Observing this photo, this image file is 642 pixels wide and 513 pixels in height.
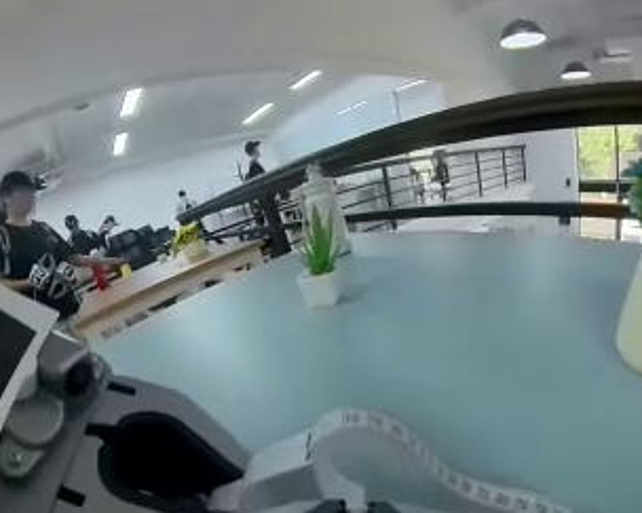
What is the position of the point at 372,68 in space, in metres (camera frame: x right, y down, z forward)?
(0.594, -2.409, 3.980)

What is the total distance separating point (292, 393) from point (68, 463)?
18.0 cm

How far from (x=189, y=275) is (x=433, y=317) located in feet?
3.684

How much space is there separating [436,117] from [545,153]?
622.8 cm

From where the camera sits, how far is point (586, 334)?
0.218 m

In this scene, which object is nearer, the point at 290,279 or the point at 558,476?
the point at 558,476

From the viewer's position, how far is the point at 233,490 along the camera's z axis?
0.129 m

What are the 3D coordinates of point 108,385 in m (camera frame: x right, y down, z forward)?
(-0.120, 0.064, 0.153)

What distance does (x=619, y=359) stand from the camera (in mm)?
174

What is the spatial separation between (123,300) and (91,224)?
4.944 metres

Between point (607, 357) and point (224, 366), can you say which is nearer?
point (607, 357)

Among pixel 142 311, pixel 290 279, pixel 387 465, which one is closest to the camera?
pixel 387 465

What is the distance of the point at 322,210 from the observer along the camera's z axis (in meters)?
0.688

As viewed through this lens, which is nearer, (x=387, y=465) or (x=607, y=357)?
(x=387, y=465)

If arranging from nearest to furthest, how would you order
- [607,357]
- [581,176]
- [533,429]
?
[533,429]
[607,357]
[581,176]

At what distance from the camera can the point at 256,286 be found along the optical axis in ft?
2.158

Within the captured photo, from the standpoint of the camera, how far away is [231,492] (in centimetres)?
12.8

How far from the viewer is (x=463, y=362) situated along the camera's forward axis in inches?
9.19

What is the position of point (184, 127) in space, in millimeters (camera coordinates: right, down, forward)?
(-2294, -2249, 5425)

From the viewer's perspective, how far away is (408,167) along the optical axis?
4582 mm

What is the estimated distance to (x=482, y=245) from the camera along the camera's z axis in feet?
1.747

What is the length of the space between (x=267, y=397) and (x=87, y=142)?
625.1cm

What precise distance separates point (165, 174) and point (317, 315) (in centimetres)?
589.0
